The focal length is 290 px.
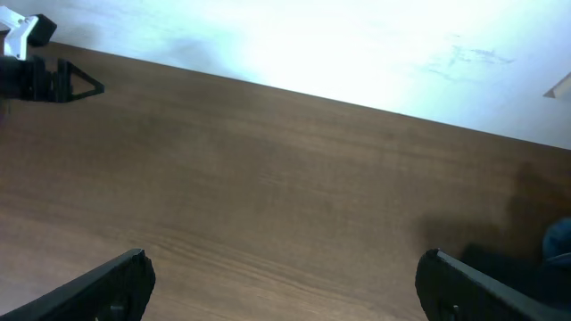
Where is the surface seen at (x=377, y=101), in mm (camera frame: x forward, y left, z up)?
(656, -215, 132)

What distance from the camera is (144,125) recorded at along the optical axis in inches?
24.75

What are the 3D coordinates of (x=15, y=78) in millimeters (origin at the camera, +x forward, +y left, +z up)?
(412, 384, 117)

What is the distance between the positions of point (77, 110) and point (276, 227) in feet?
1.708

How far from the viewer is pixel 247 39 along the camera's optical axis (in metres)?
0.599

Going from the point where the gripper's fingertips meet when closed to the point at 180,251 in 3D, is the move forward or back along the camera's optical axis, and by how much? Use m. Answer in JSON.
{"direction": "forward", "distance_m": 0.404}

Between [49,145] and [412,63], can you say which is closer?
[412,63]

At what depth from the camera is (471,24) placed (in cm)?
46.5

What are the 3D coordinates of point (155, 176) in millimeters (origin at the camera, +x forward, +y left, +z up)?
(568, 250, -34)

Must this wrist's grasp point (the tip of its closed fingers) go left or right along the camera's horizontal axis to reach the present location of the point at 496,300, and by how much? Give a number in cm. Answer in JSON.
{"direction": "right", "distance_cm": 4.6}

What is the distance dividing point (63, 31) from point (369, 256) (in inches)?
34.51

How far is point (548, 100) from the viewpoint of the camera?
0.548 m

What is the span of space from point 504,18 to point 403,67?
0.542 feet

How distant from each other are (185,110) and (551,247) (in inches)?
29.65

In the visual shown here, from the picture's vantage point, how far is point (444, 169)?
0.600 meters

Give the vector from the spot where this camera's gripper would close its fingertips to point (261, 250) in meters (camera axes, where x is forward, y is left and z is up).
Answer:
(0.409, 0.036, -0.123)

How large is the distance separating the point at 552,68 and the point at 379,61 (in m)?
0.286

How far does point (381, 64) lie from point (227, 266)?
1.561 feet

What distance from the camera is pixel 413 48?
1.727 feet

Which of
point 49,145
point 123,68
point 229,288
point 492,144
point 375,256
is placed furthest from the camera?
point 123,68

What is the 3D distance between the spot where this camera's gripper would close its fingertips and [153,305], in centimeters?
45.9

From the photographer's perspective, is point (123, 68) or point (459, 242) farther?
point (123, 68)

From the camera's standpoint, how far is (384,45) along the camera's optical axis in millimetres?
533

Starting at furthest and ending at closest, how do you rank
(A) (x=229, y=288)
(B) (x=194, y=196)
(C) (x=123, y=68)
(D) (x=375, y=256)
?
(C) (x=123, y=68) > (B) (x=194, y=196) > (D) (x=375, y=256) > (A) (x=229, y=288)

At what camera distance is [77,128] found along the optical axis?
2.026 feet

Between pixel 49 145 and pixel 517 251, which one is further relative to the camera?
pixel 49 145

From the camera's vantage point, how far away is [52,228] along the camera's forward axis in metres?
0.510
